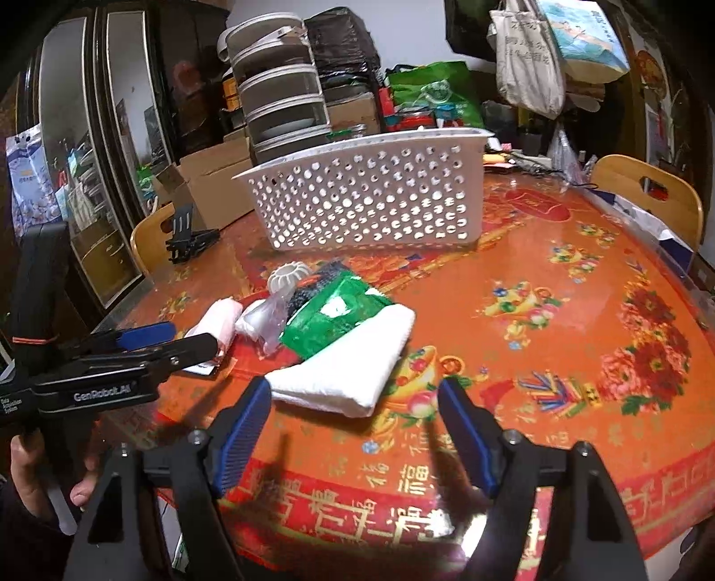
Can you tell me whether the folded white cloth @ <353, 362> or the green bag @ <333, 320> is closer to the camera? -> The folded white cloth
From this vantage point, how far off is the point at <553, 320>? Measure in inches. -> 6.9 inches
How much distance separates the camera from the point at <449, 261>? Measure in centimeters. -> 26.9 centimeters
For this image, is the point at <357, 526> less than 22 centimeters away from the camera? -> Yep
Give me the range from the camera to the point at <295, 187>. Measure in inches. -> 10.9 inches
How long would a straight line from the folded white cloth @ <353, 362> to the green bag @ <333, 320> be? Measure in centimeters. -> 4.7 centimeters
